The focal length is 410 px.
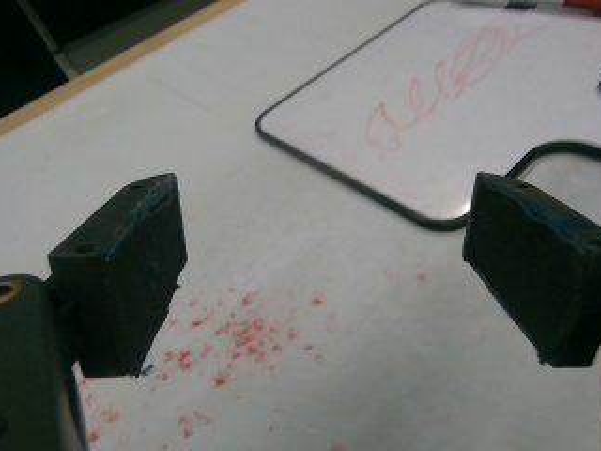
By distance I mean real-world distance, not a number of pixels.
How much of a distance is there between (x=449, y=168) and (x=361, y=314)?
0.09 metres

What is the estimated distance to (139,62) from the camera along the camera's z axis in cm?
39.6

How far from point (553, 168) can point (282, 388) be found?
160mm

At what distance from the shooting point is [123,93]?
359mm

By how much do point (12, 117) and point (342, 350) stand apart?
0.44m

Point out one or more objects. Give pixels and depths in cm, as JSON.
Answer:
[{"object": "board", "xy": [461, 104], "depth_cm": 23.4}]

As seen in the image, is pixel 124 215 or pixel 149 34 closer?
pixel 124 215

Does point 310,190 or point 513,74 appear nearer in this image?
point 310,190

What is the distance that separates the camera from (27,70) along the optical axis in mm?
1414

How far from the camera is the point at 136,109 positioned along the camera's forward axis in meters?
0.33

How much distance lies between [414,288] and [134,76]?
33.6 centimetres

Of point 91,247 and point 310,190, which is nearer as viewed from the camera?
point 91,247

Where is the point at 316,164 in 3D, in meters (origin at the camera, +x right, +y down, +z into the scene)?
(0.009, -0.034, 0.230)

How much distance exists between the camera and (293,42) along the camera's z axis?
34.7 centimetres

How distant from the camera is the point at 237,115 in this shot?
0.950 feet

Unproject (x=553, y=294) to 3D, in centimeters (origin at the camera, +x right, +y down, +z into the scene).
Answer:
(5.0, 1.4, 8.0)

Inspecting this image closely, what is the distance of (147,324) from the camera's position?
0.08m

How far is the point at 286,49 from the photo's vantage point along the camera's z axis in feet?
1.12
